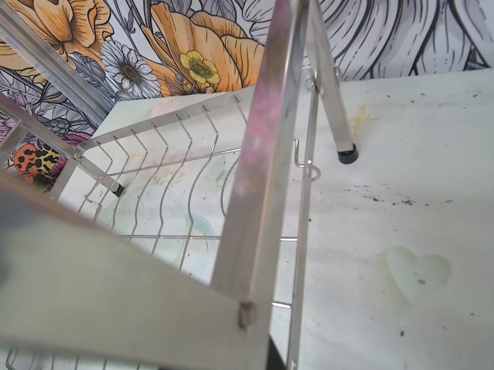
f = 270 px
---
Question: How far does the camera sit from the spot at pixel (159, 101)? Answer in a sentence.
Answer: That's 48.4cm.

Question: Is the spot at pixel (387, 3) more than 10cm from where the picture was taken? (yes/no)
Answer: Yes.

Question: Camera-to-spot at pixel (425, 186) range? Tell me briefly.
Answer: Maybe 20.9cm.

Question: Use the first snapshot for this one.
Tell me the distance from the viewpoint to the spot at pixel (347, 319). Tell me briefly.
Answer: 18.6cm.

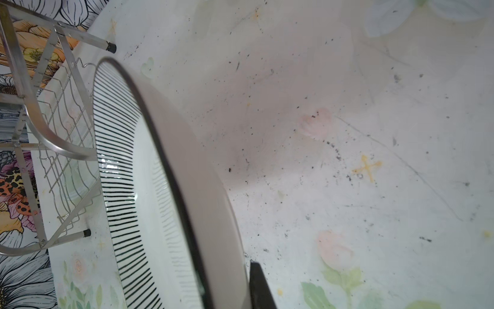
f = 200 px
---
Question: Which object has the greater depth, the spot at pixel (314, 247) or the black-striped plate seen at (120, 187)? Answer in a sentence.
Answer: The spot at pixel (314, 247) is the farther one.

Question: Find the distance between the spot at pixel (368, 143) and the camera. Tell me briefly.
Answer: Around 20.4cm.

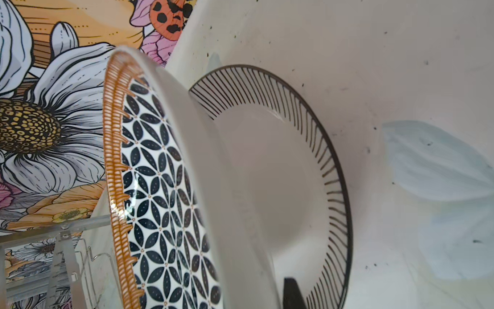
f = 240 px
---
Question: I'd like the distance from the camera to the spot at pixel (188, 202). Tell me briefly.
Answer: 16.5cm, roughly.

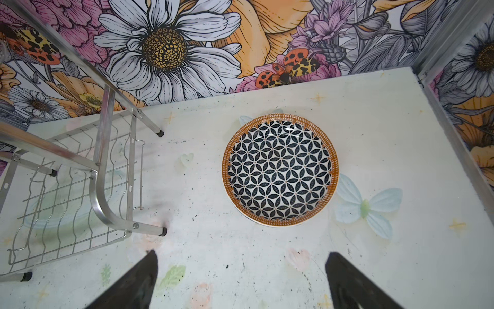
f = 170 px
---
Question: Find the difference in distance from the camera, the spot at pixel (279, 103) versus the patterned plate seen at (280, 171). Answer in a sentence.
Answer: The spot at pixel (279, 103) is 8.2cm farther back.

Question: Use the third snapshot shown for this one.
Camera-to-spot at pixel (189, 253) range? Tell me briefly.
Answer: 17.0cm from the camera.

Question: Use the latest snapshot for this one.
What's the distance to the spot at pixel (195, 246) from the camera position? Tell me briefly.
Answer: Estimated at 32.5cm.

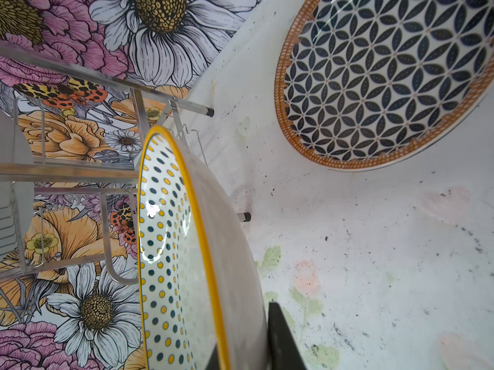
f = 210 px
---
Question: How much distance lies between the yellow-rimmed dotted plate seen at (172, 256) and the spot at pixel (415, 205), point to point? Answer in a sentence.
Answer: I'd say 24.5cm.

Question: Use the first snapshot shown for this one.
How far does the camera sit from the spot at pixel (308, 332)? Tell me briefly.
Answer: Estimated at 19.1cm.

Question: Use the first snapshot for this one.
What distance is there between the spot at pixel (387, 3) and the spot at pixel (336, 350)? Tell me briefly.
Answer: Roughly 25.0cm.

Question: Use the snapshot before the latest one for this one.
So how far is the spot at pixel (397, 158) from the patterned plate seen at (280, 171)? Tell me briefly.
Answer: approx 21.5cm

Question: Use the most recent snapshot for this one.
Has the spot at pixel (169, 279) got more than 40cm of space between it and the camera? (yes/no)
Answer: No.

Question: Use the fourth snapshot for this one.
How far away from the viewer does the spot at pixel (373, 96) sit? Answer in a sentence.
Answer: It's roughly 37.5cm from the lens.

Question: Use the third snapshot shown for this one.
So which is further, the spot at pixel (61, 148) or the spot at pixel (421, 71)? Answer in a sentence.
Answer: The spot at pixel (61, 148) sits farther back.

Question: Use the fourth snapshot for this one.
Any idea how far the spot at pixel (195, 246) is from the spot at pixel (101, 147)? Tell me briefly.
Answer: 21.9cm or so.

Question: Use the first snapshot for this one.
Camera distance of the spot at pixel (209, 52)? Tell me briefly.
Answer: 35.4cm, roughly.

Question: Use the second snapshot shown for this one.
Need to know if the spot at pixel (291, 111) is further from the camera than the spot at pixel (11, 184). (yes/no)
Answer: No.

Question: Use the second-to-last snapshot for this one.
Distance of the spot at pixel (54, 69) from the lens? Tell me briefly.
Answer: Looks like 40.4cm.

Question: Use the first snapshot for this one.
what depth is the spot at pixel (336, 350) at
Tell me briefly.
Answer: Looks like 18.0cm.

